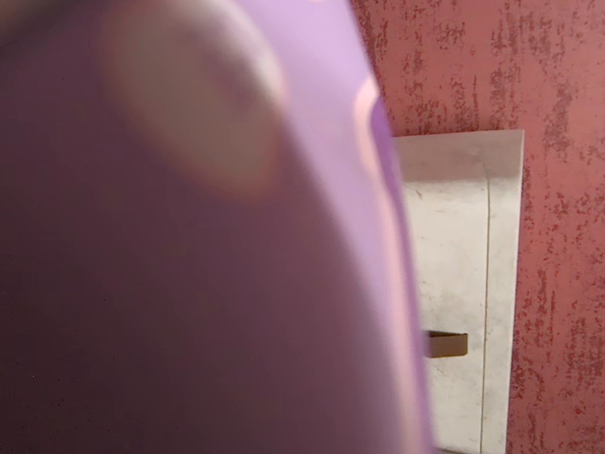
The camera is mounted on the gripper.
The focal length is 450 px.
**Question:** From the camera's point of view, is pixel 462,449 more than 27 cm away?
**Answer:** Yes

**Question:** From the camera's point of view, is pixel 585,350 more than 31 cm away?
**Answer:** Yes

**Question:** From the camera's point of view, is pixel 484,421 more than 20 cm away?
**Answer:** Yes

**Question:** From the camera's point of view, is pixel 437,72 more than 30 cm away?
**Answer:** Yes

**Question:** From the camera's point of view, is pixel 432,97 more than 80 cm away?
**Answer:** No

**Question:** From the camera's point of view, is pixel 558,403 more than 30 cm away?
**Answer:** Yes

